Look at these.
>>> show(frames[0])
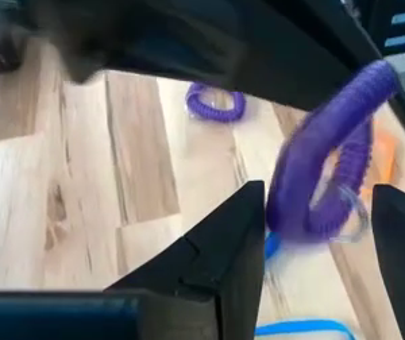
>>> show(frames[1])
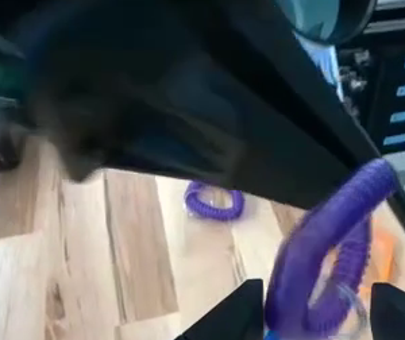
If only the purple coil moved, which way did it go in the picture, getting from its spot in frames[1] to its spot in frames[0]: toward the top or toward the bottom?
toward the top
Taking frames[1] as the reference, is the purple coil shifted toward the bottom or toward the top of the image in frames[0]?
toward the top
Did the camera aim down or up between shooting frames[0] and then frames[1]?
up
